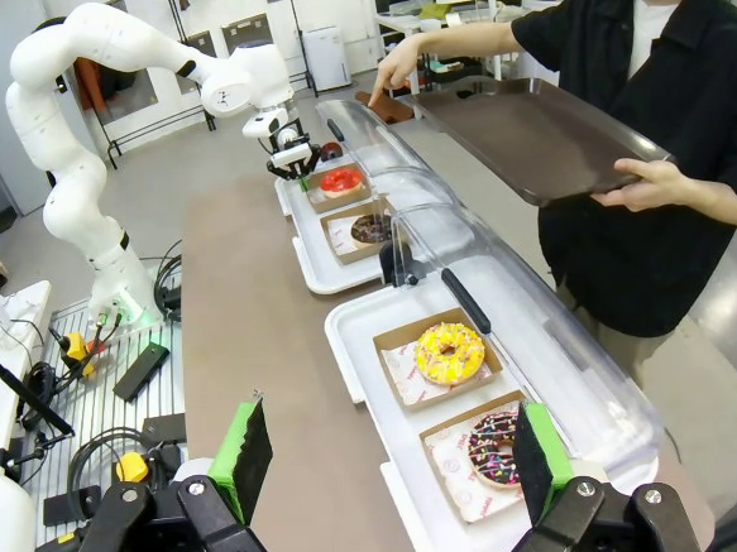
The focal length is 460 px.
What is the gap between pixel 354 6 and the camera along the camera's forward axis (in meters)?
3.803

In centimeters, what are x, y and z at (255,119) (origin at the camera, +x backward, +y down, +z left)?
(-85.3, -31.1, 22.3)

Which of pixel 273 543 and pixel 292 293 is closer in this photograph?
pixel 273 543

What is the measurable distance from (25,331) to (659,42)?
146.3 cm

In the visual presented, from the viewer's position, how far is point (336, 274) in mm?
795

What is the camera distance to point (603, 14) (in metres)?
0.505

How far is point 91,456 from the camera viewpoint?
2.450 ft

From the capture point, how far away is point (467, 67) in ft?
9.966

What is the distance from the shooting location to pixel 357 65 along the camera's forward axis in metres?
4.178

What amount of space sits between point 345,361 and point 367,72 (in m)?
4.199

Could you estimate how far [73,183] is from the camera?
79.4 cm

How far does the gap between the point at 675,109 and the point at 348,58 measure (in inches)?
163.57

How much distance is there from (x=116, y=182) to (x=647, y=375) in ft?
12.906

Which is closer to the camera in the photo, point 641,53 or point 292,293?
point 641,53

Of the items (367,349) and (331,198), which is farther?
(331,198)

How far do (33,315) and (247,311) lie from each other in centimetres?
76.2

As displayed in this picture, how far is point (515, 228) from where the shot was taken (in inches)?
85.74

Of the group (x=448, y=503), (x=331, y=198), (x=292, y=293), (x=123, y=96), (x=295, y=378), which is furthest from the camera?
(x=123, y=96)

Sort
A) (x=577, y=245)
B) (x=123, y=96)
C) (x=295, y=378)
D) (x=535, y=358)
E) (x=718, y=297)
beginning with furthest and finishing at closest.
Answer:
(x=123, y=96) > (x=718, y=297) > (x=577, y=245) > (x=295, y=378) > (x=535, y=358)

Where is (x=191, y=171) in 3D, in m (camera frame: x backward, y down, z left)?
(-3.252, -0.803, 1.349)

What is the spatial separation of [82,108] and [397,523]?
4.483m

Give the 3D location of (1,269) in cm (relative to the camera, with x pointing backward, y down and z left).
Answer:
(-274.8, -6.0, 285.6)

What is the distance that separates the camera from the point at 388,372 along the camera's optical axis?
61.7cm
